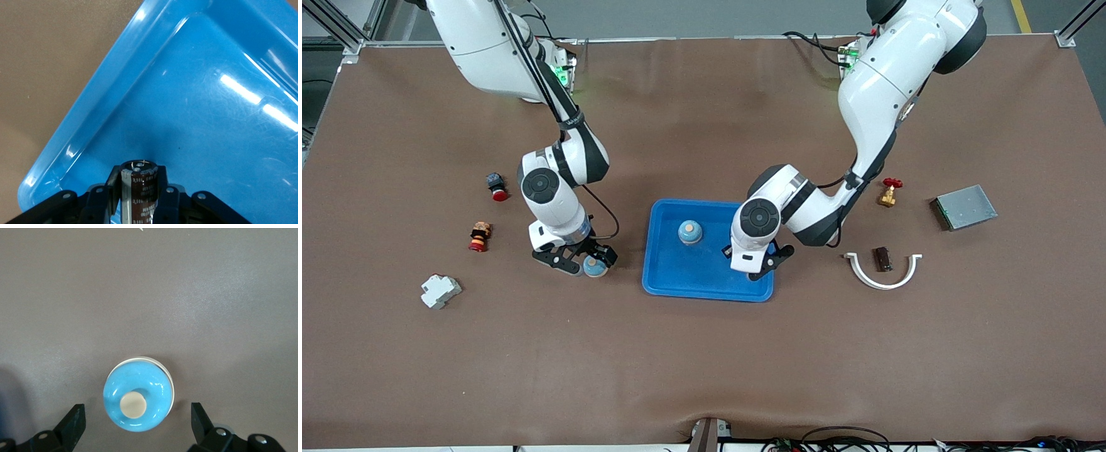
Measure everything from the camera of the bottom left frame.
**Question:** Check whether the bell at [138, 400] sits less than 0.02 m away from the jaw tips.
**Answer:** No.

